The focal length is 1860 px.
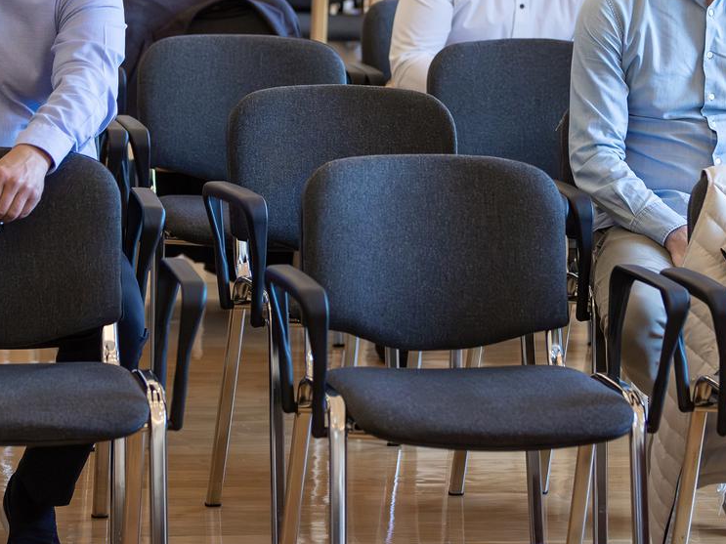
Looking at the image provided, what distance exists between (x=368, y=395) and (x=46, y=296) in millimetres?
561

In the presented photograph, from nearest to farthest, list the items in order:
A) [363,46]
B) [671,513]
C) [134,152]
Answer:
1. [671,513]
2. [134,152]
3. [363,46]

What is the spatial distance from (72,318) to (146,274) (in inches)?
32.9

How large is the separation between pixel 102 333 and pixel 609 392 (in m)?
0.83

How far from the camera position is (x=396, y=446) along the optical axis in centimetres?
401

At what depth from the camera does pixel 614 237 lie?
11.3 ft

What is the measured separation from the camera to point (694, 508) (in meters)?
3.58

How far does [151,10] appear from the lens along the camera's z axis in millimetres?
4848

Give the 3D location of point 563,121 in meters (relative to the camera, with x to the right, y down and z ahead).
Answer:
(0.41, -0.31, 3.79)

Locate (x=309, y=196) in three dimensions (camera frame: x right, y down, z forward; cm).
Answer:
(-9, -12, 303)

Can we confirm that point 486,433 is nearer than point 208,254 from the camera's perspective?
Yes

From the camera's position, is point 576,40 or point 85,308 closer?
point 85,308

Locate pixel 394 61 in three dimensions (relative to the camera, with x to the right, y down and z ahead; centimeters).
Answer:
(8, -52, 462)

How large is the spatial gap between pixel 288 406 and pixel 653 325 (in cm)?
74

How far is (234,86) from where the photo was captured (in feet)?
13.8

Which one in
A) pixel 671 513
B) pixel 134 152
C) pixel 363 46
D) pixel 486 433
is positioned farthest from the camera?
pixel 363 46

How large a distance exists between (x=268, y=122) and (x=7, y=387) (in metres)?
1.08

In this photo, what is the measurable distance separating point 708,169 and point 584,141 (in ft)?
1.32

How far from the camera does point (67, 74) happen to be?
3114 mm

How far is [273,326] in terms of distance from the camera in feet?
9.93

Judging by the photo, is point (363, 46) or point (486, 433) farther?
point (363, 46)

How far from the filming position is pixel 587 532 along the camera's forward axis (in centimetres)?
360

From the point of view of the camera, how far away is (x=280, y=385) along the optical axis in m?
2.91
